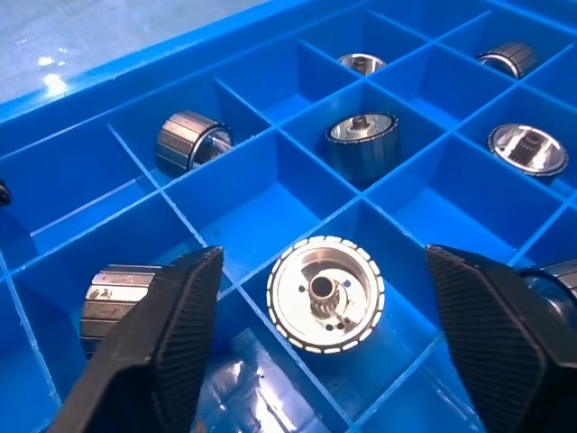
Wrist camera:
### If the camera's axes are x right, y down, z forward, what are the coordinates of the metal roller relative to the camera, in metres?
(0.015, 0.026, 0.124)

